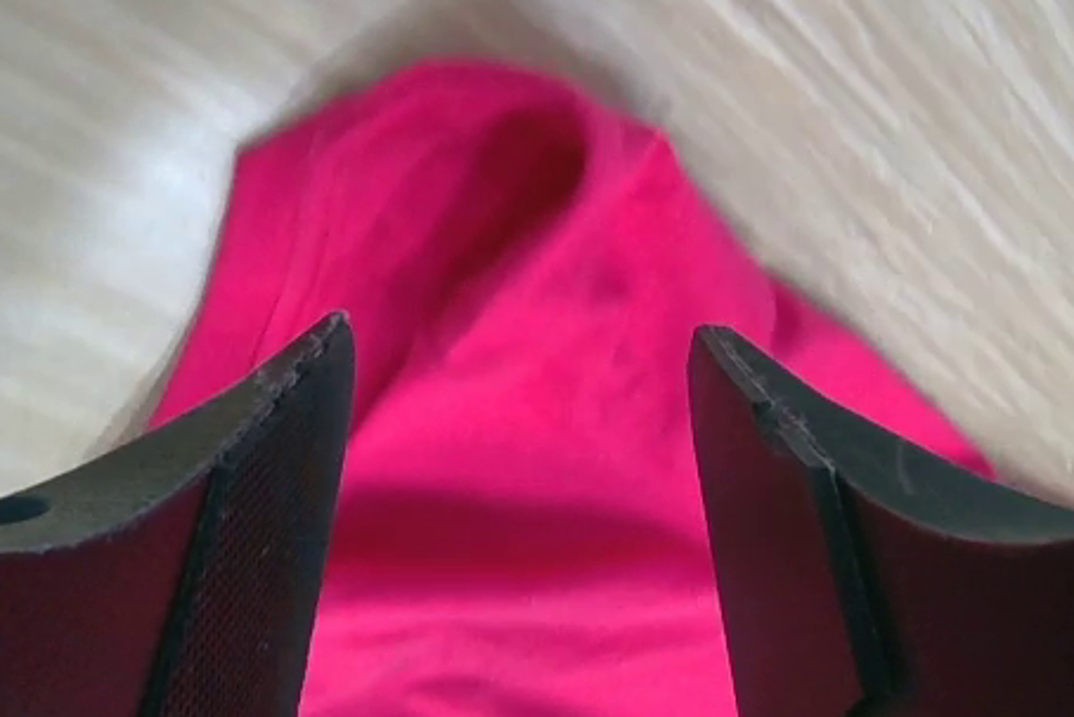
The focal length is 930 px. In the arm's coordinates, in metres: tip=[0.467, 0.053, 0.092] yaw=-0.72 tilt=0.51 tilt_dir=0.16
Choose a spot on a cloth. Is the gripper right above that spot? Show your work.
Cloth: at (516, 242)
Spot straight below the gripper: (427, 168)
Gap right in the image: about 0.019 m
Gap up in the image: about -0.020 m
Image right, in the arm's axes = (cos(yaw), sin(yaw)) = (cos(-0.72), sin(-0.72)) = (0.752, -0.659)
Image up, in the arm's axes = (-sin(yaw), cos(yaw)) = (0.659, 0.752)
Move = gap right * image right + gap up * image up = 0.019 * (0.752, -0.659) + (-0.020) * (0.659, 0.752) = (0.001, -0.028) m
Goal = tip + move = (0.467, 0.053) + (0.001, -0.028) = (0.468, 0.025) m
Distance to move = sqrt(0.001^2 + (-0.028)^2) = 0.028 m
Lined up (within 0.02 m)? 0.028 >= 0.02, so no
